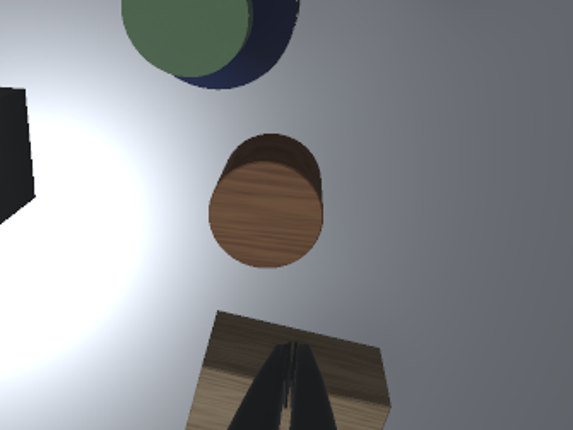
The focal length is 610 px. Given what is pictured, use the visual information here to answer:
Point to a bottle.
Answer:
(211,4)

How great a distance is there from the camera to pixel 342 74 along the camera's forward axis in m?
0.30

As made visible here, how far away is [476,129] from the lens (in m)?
0.31

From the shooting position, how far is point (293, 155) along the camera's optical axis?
28.2 cm

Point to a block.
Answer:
[337, 364]

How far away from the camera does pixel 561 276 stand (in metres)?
0.34

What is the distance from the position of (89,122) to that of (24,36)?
0.05m

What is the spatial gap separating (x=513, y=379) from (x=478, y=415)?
33 millimetres

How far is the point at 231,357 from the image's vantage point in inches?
12.22

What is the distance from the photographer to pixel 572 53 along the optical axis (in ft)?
0.96

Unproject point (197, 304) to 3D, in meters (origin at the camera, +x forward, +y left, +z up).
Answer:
(0.348, 0.050, -0.050)

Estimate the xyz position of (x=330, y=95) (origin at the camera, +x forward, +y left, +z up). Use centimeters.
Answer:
(30.4, -2.3, 6.0)

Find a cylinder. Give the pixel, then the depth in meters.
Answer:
[267, 203], 0.268 meters

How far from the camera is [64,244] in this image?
0.34 metres

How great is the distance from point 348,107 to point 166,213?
0.11 metres

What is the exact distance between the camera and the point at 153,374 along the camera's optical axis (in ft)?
1.20
